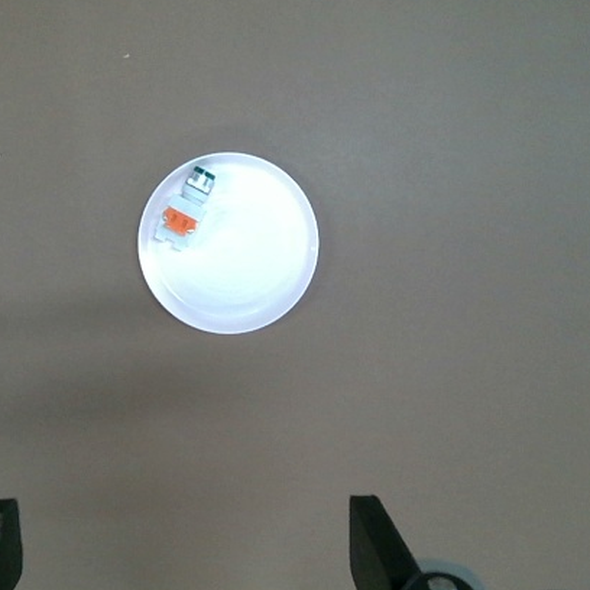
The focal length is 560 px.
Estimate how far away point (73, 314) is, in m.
0.602
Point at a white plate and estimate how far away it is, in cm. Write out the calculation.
Position in the image: (245, 269)
Opposite edges: (227, 154), (227, 333)
Size in pixels = 333 - 154 = 179 px
True size ≈ 18.3 cm
Distance from the camera = focal length · true size / size in pixels = 560 · 18.3 / 179 = 57.3 cm
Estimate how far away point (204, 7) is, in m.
0.557
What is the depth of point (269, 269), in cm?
58.8
